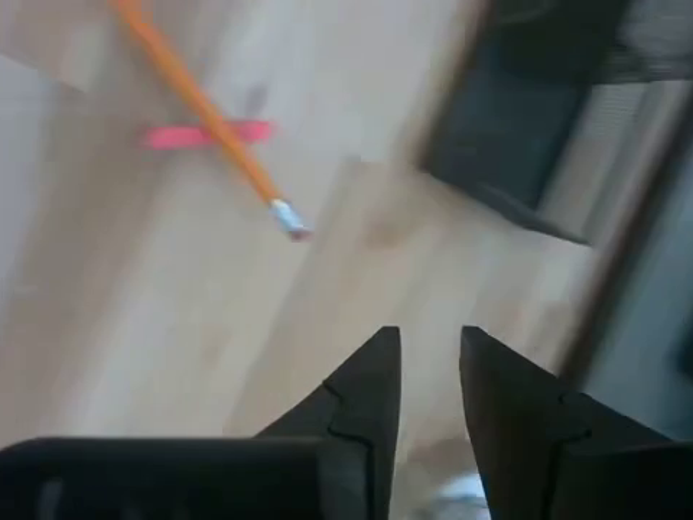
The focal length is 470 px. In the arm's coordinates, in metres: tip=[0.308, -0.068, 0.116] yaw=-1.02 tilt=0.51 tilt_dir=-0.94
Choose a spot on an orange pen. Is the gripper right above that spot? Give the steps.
Orange pen: at (197, 100)
Spot straight below the gripper: (269, 221)
Gap right in the image ≈ -0.028 m
Gap up in the image ≈ 0.054 m
Image right, in the arm's axes = (cos(yaw), sin(yaw)) = (cos(-1.02), sin(-1.02)) = (0.523, -0.852)
Image up, in the arm's axes = (-sin(yaw), cos(yaw)) = (0.852, 0.523)
Move = gap right · image right + gap up · image up = -0.028 · (0.523, -0.852) + 0.054 · (0.852, 0.523) = (0.031, 0.052) m
Goal = tip + move = (0.308, -0.068) + (0.031, 0.052) = (0.339, -0.016) m
Distance to move = √(0.031² + 0.052²) = 0.061 m
Lined up (within 0.02 m)? 0.061 ≥ 0.02, so no
